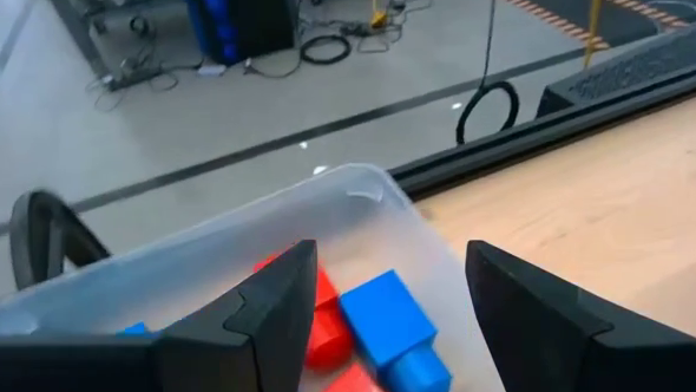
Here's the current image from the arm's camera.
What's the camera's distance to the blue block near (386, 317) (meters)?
About 0.17 meters from the camera.
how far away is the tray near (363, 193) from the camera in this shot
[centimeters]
20 centimeters or so.
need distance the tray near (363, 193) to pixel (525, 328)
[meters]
It comes to 0.13 meters.
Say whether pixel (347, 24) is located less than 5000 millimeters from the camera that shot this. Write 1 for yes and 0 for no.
1
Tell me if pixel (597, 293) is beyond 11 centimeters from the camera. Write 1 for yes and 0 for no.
1
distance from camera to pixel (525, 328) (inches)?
I'd estimate 3 inches.
